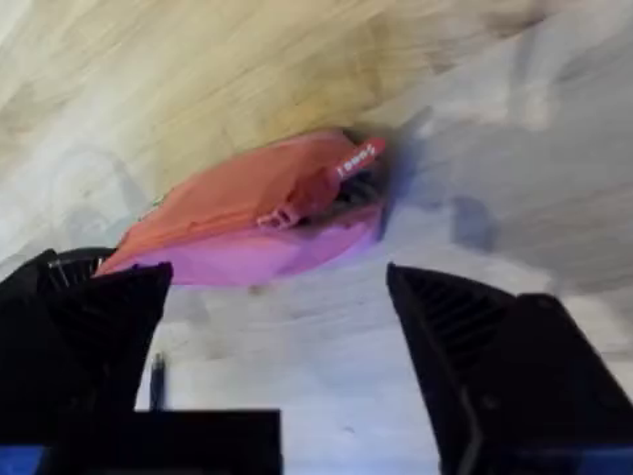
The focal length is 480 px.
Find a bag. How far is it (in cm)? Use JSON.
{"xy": [276, 211], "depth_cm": 24.5}
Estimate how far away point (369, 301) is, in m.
0.330
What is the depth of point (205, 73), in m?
0.352
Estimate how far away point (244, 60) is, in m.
0.330
